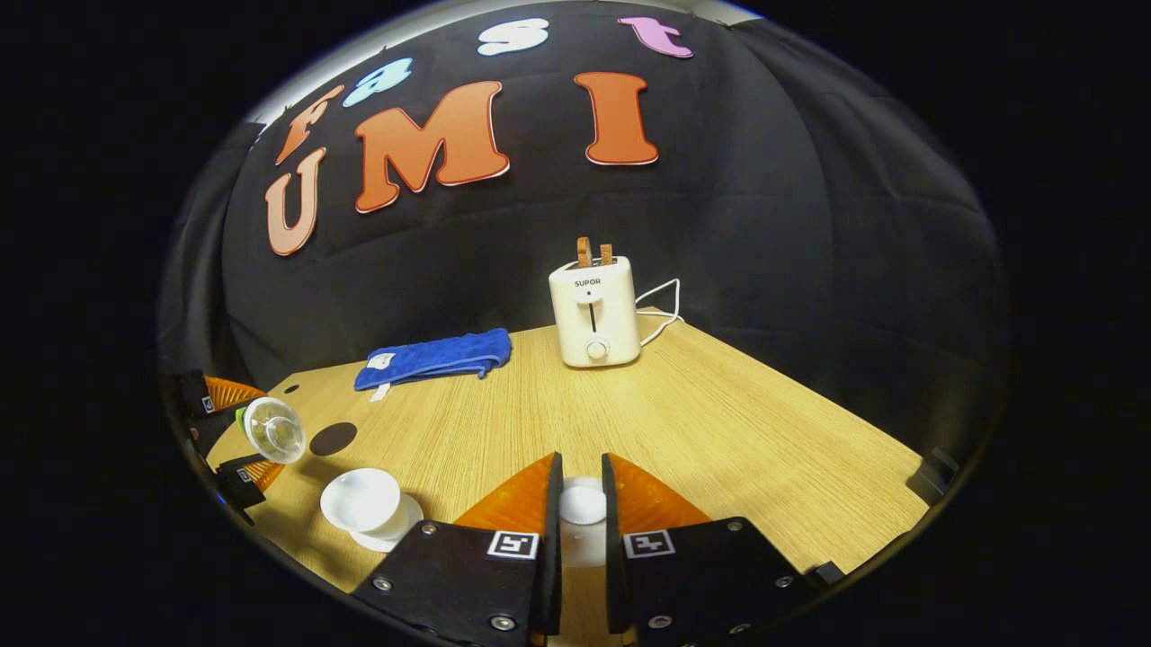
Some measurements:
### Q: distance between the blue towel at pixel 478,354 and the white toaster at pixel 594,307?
25.5 centimeters

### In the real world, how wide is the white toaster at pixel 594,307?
11.9 centimeters

